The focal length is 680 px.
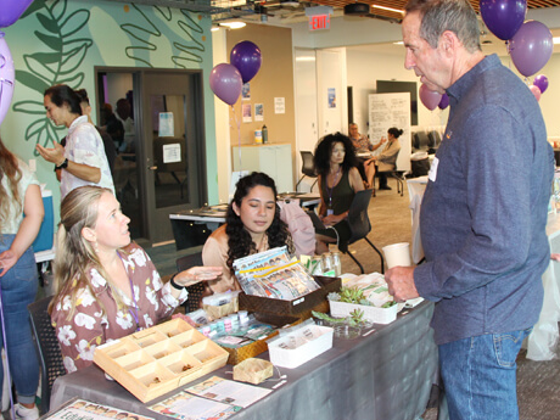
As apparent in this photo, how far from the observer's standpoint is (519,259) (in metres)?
1.53

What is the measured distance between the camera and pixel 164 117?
28.7 ft

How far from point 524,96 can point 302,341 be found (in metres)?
0.98

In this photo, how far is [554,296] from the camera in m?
4.06

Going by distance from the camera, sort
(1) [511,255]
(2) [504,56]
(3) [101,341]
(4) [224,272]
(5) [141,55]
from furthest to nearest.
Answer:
(2) [504,56], (5) [141,55], (4) [224,272], (3) [101,341], (1) [511,255]

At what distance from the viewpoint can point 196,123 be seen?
30.2ft

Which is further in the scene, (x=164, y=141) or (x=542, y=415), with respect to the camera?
(x=164, y=141)

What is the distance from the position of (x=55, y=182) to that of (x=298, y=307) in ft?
18.6

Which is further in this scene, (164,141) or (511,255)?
(164,141)

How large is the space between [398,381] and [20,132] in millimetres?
5633

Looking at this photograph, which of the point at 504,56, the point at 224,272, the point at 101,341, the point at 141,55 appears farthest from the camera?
the point at 504,56

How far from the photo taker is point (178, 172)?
9070 millimetres

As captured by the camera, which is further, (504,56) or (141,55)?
(504,56)

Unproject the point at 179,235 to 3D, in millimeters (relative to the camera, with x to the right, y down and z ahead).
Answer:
(-856, 218, 5848)

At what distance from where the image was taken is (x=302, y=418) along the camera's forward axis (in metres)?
1.94

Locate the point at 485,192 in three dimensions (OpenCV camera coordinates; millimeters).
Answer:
(463, -38, 1520)

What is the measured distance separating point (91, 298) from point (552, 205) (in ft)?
12.9

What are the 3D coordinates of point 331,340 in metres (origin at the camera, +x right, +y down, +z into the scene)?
(0.16, 0.41, 2.16)

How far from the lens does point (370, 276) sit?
9.31 feet

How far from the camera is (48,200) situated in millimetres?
4396

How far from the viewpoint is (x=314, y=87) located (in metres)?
13.3

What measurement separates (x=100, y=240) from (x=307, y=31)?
35.6ft

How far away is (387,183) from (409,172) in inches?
45.5
